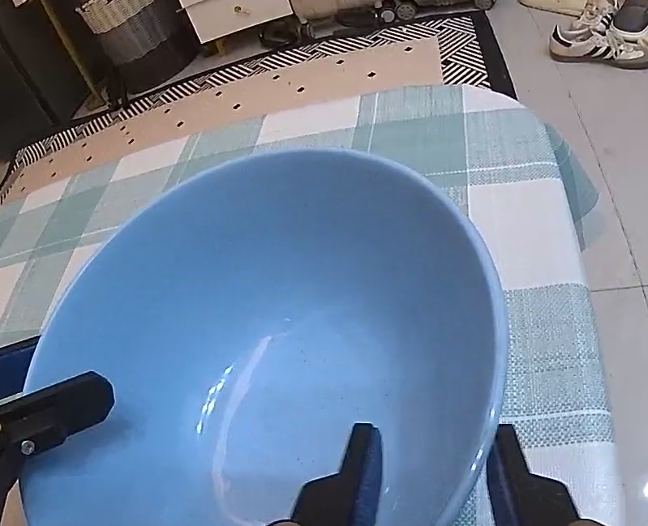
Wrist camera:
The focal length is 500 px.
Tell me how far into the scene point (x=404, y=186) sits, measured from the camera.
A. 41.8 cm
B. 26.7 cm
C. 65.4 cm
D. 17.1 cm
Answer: D
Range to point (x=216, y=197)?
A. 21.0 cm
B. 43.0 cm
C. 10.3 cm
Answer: A
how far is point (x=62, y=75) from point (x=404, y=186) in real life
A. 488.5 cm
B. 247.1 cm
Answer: B
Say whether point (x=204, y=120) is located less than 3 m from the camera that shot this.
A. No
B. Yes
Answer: B
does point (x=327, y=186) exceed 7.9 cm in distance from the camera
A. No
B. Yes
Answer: B
